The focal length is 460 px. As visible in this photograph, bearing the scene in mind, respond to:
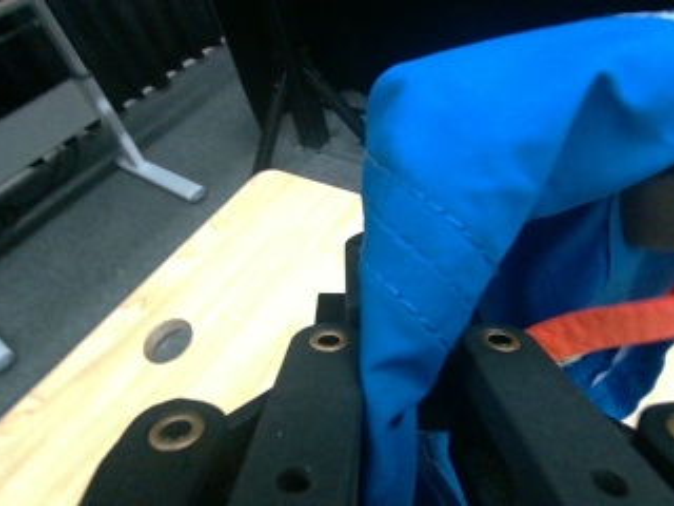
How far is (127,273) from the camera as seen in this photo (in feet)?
4.666

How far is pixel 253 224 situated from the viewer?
21.03 inches

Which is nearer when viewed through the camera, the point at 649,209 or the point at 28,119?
the point at 649,209

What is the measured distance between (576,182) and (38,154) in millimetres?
1784

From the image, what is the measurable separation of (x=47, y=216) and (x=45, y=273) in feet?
1.062

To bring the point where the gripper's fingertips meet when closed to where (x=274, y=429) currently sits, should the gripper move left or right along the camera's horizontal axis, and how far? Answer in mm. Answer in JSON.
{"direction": "left", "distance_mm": 20}

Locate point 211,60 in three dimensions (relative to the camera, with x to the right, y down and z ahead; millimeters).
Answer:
(-649, -1000, 2378)

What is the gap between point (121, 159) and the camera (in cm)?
183.7

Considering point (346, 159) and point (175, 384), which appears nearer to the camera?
point (175, 384)

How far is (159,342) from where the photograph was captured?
17.57 inches

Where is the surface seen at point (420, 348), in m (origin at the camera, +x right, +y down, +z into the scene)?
(0.012, 0.014, 0.065)

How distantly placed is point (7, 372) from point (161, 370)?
1.125 m

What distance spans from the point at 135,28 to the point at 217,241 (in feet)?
6.428

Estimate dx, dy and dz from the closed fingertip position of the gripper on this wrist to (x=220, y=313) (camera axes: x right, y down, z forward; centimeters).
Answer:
(-12.8, 5.2, 34.3)

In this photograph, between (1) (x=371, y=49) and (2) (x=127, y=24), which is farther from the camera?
(2) (x=127, y=24)

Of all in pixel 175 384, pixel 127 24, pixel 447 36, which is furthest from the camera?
pixel 127 24

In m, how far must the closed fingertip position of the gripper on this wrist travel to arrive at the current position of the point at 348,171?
1.438

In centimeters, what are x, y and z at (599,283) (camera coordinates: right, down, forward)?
(5.8, 0.7, 10.0)

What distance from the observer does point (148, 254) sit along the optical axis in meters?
1.464

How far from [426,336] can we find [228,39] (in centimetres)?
145.5

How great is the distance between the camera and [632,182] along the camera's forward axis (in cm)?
7.3

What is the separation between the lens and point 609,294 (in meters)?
0.101

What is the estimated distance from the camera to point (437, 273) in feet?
0.204

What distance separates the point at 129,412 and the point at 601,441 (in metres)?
0.425

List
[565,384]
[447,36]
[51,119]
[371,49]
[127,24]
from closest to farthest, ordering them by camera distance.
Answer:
[565,384], [447,36], [371,49], [51,119], [127,24]

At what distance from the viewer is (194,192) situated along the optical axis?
156.7 centimetres

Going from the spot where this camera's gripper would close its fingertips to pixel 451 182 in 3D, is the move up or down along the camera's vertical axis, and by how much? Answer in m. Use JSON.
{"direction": "up", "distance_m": 0.016}
